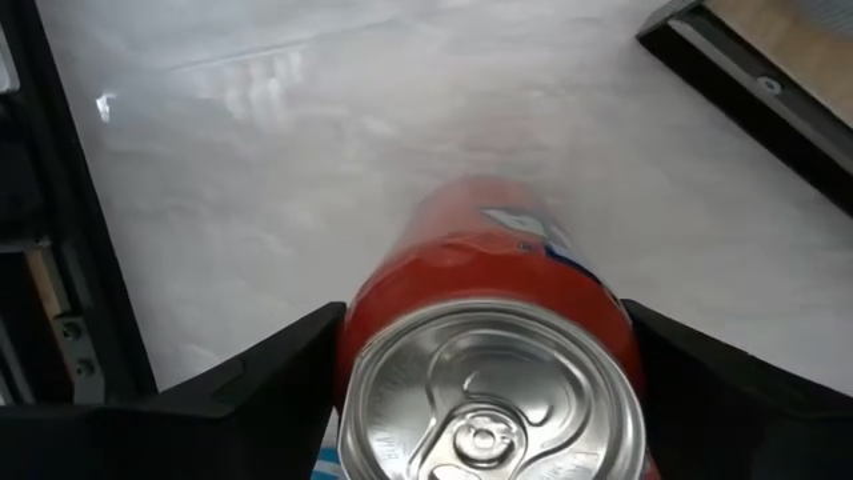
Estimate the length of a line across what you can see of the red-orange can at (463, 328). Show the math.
True size ≈ 5.6 cm
Opposite edges: (341, 328), (631, 328)
Size in the image = 631 − 341 = 290 px
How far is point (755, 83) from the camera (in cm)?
13.3
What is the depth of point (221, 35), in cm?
18.2
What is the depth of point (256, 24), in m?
0.180
